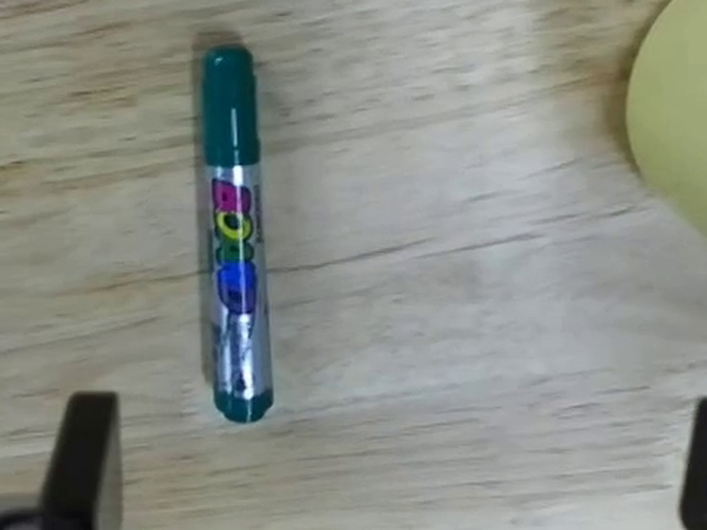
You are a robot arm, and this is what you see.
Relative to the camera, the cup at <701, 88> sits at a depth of 0.277 meters.
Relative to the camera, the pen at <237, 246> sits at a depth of 0.318 meters.
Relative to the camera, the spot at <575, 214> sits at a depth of 0.347 meters.
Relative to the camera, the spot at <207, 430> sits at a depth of 0.359 meters.
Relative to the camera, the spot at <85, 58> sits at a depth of 0.311 meters.
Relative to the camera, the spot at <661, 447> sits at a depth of 0.381 meters.
